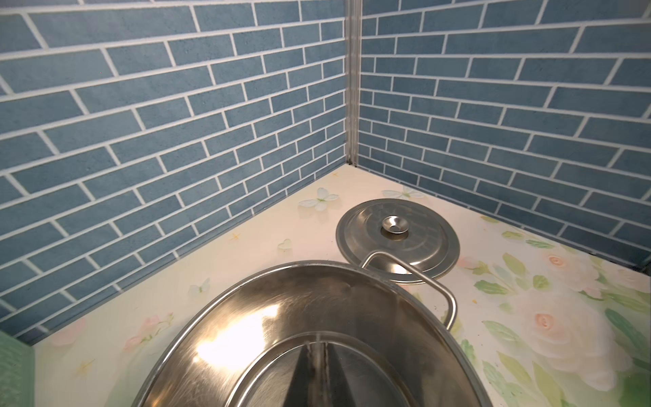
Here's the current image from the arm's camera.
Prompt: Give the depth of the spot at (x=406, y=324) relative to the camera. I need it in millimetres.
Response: 226 mm.

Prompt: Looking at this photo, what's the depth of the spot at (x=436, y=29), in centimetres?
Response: 50.2 cm.

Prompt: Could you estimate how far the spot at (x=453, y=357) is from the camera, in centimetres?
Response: 18.4 cm.

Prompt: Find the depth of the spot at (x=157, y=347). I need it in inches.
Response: 15.0 in.

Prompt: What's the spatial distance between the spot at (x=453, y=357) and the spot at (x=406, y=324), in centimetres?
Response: 4.8 cm.

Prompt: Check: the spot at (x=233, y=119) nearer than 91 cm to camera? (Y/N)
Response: Y.

